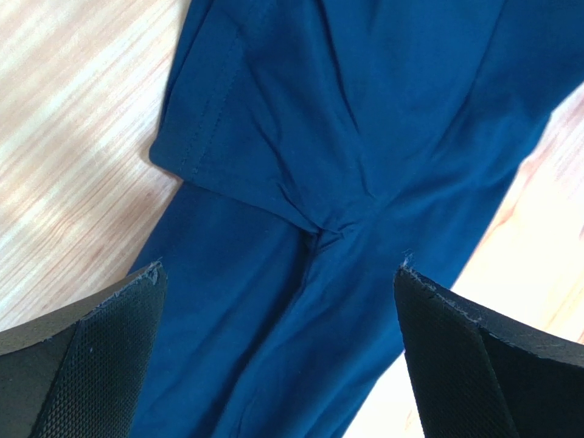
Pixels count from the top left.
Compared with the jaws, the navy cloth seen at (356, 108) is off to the right.
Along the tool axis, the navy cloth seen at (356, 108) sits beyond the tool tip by 4 inches.
